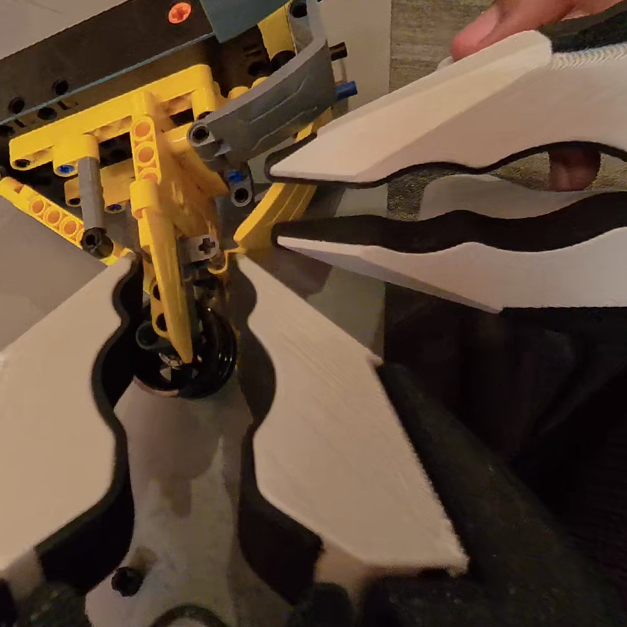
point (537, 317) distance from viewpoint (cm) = 16.1
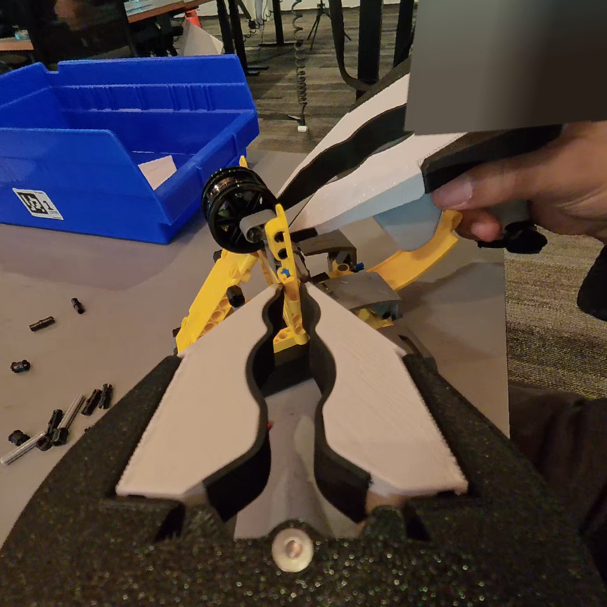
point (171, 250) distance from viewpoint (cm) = 32.2
